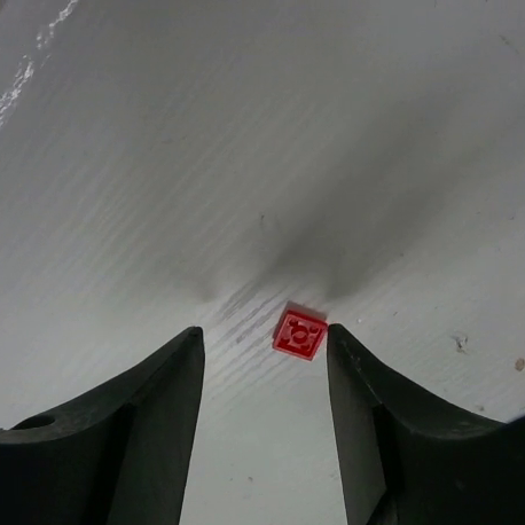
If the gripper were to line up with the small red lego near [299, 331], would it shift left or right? right
